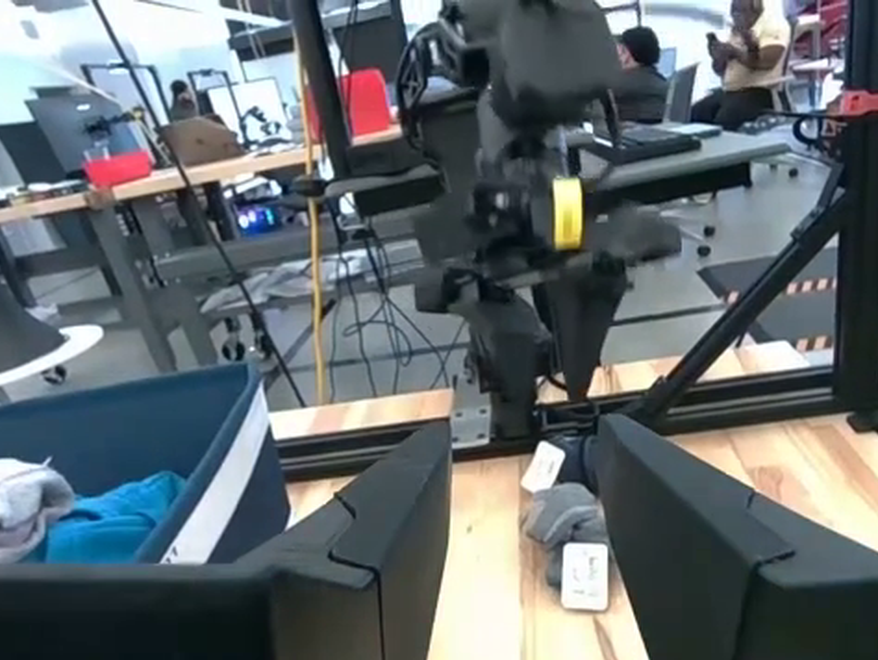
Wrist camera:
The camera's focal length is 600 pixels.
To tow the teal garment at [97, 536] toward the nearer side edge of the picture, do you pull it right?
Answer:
no
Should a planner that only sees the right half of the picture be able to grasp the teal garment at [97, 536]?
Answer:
no
